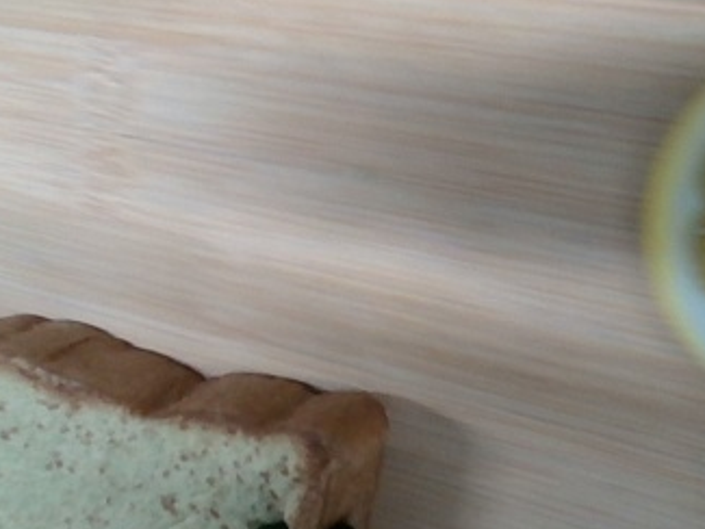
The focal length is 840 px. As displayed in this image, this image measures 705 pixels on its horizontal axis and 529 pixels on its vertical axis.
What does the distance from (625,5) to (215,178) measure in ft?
0.264

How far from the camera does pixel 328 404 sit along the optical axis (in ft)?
0.516

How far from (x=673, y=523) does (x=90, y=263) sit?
0.415 ft

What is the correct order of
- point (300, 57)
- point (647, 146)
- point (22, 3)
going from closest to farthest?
point (647, 146)
point (300, 57)
point (22, 3)

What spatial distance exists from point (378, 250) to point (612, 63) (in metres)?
0.051

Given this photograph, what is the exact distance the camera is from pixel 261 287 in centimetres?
16.5

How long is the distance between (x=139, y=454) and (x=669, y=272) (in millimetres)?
100

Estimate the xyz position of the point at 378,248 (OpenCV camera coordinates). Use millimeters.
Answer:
(5, -3, 152)

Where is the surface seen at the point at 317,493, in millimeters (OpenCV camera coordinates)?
(-6, 40, 145)

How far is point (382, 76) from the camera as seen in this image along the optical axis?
144mm

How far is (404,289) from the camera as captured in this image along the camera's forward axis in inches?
5.97

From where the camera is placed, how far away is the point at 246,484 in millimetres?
150

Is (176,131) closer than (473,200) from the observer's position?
No

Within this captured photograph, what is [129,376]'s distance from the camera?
168mm

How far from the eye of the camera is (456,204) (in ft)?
0.470

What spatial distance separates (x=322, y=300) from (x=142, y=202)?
0.143ft

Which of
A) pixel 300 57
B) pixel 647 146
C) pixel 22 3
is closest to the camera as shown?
pixel 647 146

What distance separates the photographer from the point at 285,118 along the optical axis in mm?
153

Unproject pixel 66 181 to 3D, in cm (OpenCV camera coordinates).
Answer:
(-6.1, -1.8, 17.9)

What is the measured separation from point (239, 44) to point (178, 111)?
19mm

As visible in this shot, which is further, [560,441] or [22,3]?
[22,3]

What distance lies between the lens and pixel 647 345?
0.444 ft

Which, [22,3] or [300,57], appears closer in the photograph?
[300,57]
